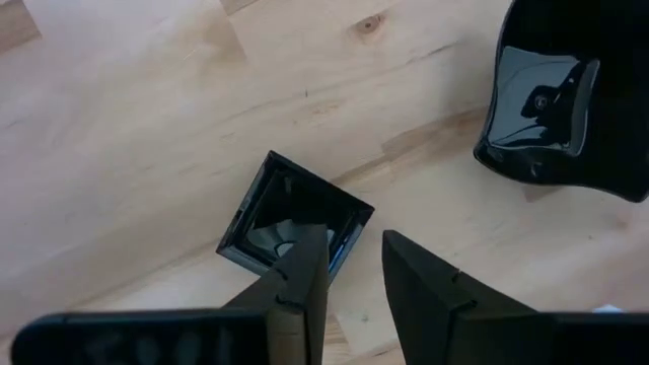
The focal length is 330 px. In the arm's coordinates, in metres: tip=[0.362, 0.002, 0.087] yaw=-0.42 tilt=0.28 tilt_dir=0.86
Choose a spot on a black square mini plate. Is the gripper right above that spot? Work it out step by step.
Black square mini plate: at (291, 201)
Where the gripper would land: (336, 211)
Offset right in the picture ≈ -0.024 m
Offset up in the picture ≈ 0.006 m
Picture right, in the arm's axes = (cos(yaw), sin(yaw)) = (cos(-0.42), sin(-0.42)) = (0.913, -0.408)
Picture up, in the arm's axes = (-sin(yaw), cos(yaw)) = (0.408, 0.913)
Move = offset right × picture right + offset up × picture up = -0.024 × (0.913, -0.408) + 0.006 × (0.408, 0.913) = (-0.019, 0.015) m
New position = tip + move = (0.362, 0.002) + (-0.019, 0.015) = (0.343, 0.017) m
Length of the move = √((-0.019)² + 0.015²) = 0.024 m
Lined up (within 0.02 m)? 0.024 ≥ 0.02, so no
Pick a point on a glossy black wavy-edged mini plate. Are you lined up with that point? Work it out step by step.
Glossy black wavy-edged mini plate: at (564, 137)
Where the gripper would land: (336, 211)
Offset right in the picture ≈ 0.121 m
Offset up in the picture ≈ 0.039 m
Picture right, in the arm's axes = (cos(yaw), sin(yaw)) = (cos(-0.42), sin(-0.42)) = (0.913, -0.408)
Picture up, in the arm's axes = (-sin(yaw), cos(yaw)) = (0.408, 0.913)
Move = offset right × picture right + offset up × picture up = 0.121 × (0.913, -0.408) + 0.039 × (0.408, 0.913) = (0.126, -0.014) m
New position = tip + move = (0.362, 0.002) + (0.126, -0.014) = (0.488, -0.012) m
Length of the move = √(0.126² + (-0.014)²) = 0.127 m
Lined up (within 0.02 m)? 0.127 ≥ 0.02, so no
